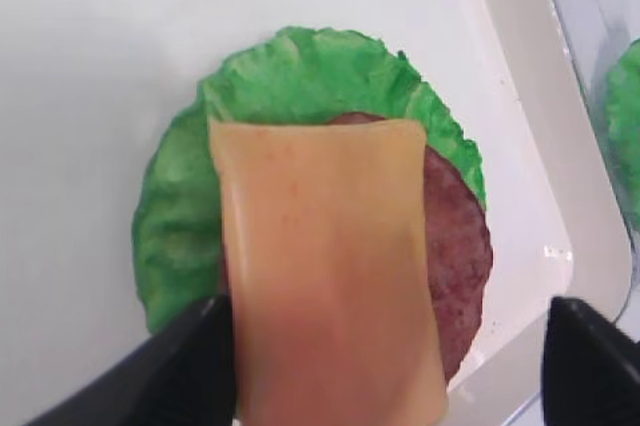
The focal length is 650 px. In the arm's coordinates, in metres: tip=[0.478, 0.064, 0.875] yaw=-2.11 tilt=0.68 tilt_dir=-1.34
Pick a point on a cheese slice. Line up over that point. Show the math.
Cheese slice: pixel (341, 377)
Where the gripper would land: (342, 311)
Gap right in the image ≈ 0.000 m
Gap up in the image ≈ -0.014 m
Image right, in the arm's axes = (cos(yaw), sin(yaw)) = (cos(-2.11), sin(-2.11)) = (-0.513, -0.858)
Image up, in the arm's axes = (-sin(yaw), cos(yaw)) = (0.858, -0.513)
Move = gap right × image right + gap up × image up = 0.000 × (-0.513, -0.858) + (-0.014) × (0.858, -0.513) = (-0.012, 0.007) m
New position = tip + move = (0.478, 0.064) + (-0.012, 0.007) = (0.466, 0.071) m
Distance to move = √((-0.012)² + 0.007²) = 0.014 m
Lined up already (within 0.02 m)? 0.014 < 0.02, so yes
